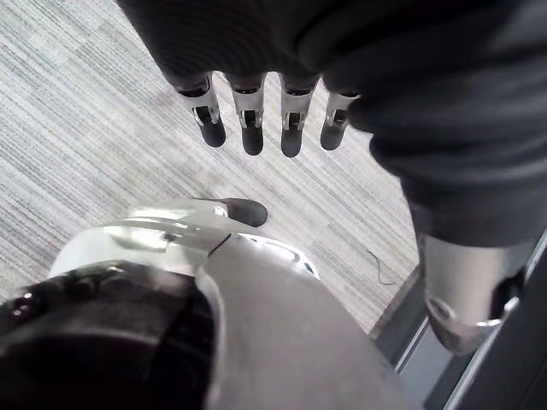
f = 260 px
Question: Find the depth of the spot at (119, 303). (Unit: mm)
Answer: ~84 mm

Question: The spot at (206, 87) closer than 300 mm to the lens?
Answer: yes

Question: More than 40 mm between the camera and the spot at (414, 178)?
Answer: yes

